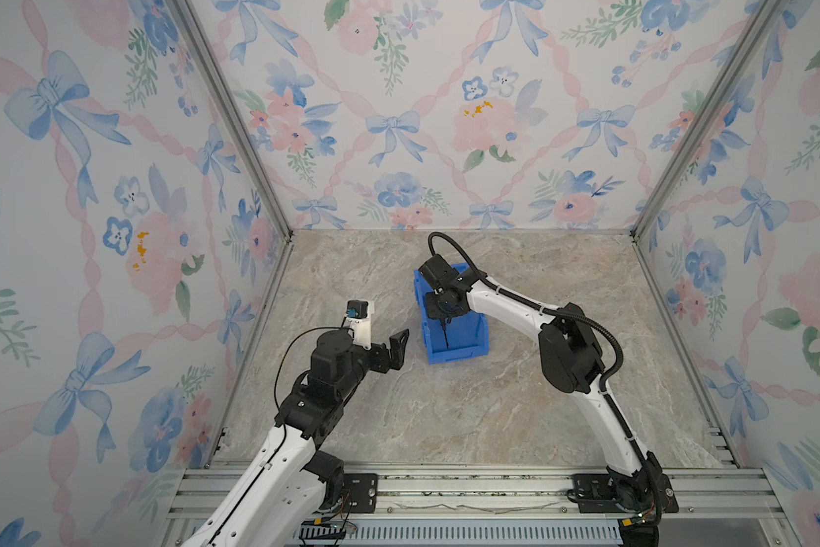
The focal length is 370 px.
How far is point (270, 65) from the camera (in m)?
0.86
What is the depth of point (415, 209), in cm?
119.3
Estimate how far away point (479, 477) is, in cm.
78.6
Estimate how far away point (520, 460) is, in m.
0.80
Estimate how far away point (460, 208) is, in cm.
118.9
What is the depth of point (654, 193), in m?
1.12
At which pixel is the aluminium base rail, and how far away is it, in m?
(405, 492), 0.769 m
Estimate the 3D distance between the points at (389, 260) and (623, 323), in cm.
70.1
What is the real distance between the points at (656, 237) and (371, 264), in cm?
90.6
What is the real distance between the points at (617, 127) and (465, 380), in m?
0.77
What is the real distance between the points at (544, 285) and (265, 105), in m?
0.90
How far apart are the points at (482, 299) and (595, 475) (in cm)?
45.7
